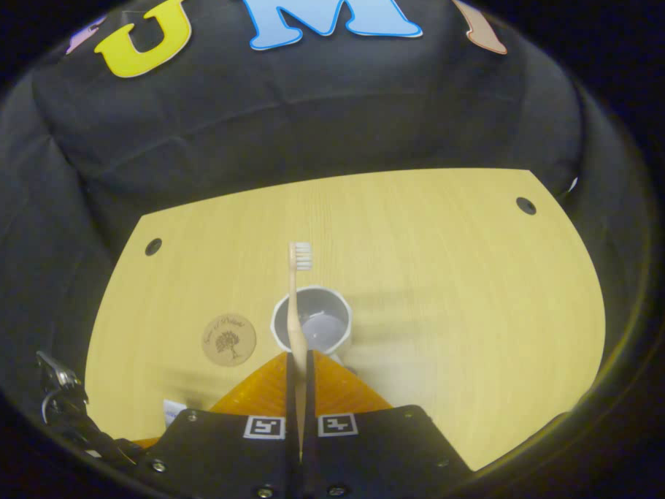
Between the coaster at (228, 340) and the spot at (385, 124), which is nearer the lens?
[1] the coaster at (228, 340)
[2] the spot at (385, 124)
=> 1
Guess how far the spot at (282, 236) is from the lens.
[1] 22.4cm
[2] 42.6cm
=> 2
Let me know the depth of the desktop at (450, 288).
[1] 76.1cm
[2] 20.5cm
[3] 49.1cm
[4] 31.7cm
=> 4
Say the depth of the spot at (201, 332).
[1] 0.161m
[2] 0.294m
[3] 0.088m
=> 2
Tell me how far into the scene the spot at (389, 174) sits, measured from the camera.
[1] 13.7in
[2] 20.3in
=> 2
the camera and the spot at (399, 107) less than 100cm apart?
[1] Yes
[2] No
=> 1
